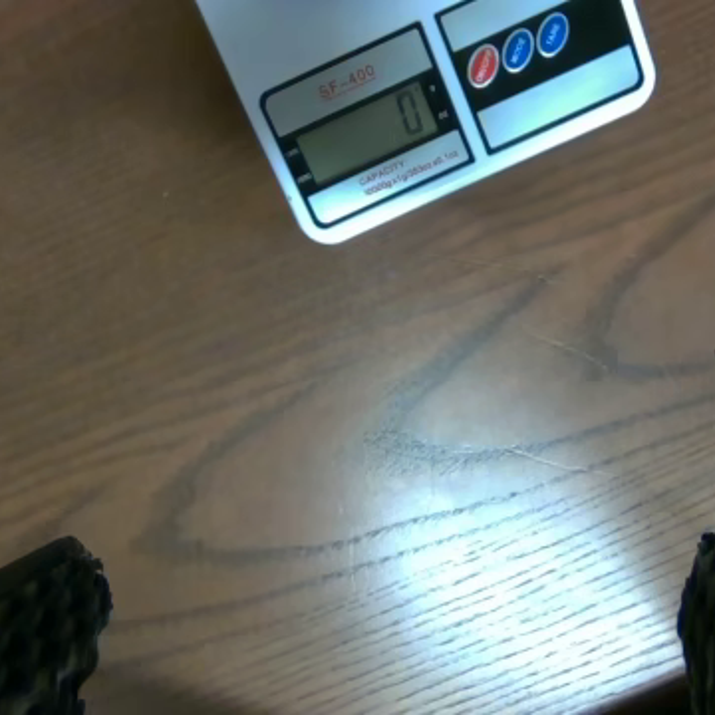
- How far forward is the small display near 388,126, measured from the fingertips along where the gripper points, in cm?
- 19.0 cm along the approach axis.
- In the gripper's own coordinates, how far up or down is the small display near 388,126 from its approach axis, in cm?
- You'd move 4.3 cm up.
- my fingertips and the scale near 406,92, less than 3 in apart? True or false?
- false
